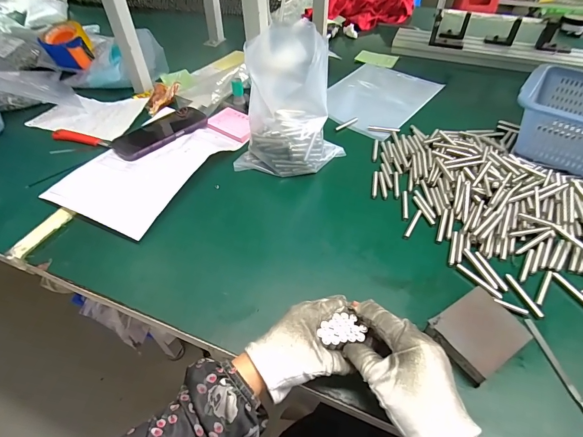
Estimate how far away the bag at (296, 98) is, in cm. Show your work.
Edge pixels: (289, 23), (289, 177)
Actual span ≈ 23.0 cm
Span in pixels = 177 − 23 = 154 px
Focal length ≈ 340 px
Distance = focal length × actual span ÷ span in pixels = 340 × 23.0 ÷ 154 = 50.8 cm
